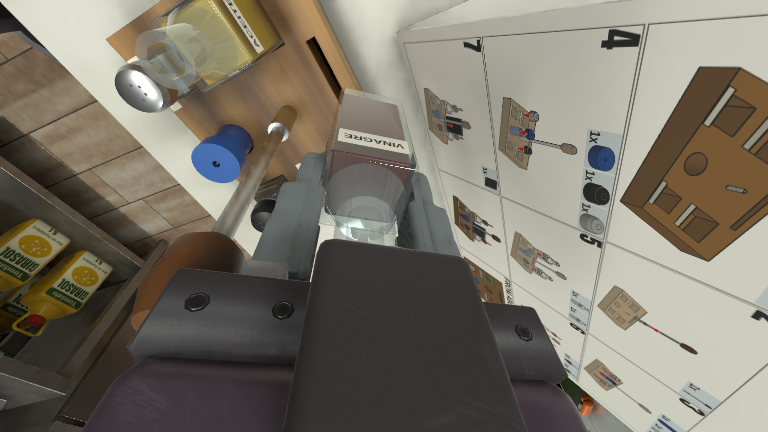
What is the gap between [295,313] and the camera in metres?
0.065

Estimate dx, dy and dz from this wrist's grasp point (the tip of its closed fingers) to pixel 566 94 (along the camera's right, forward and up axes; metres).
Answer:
(0.113, 0.005, 0.051)

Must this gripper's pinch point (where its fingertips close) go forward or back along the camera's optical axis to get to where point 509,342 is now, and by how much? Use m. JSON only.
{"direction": "back", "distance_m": 0.084}

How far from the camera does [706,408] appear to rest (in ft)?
0.707

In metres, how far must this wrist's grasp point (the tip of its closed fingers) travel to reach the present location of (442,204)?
0.240

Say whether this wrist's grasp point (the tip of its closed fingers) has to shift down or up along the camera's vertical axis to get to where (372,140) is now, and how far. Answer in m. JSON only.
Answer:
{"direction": "up", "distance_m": 0.019}

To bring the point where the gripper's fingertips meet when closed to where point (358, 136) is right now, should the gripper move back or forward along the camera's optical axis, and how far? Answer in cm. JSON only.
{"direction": "back", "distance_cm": 2.0}

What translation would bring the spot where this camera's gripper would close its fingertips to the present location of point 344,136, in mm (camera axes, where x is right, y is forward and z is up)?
(-7, -24, 20)

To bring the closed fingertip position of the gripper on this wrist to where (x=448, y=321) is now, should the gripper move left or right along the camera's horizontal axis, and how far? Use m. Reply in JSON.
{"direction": "right", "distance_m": 0.022}

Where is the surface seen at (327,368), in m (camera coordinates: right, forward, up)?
(-0.007, 0.037, -0.020)

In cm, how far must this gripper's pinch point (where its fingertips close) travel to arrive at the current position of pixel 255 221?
15.8

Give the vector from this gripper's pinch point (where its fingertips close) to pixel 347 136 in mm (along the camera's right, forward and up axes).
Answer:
(-6, -23, 20)

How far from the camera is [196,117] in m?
0.259

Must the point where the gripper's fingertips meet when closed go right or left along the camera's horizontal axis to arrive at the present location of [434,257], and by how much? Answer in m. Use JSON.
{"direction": "right", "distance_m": 0.021}

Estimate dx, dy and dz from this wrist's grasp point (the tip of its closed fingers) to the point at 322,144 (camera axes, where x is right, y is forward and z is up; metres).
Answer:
(-0.049, 0.125, 0.053)

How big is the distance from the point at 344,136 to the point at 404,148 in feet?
0.094

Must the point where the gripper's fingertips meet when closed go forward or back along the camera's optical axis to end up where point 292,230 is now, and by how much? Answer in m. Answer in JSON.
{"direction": "back", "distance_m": 0.059}

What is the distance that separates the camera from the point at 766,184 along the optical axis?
118 millimetres
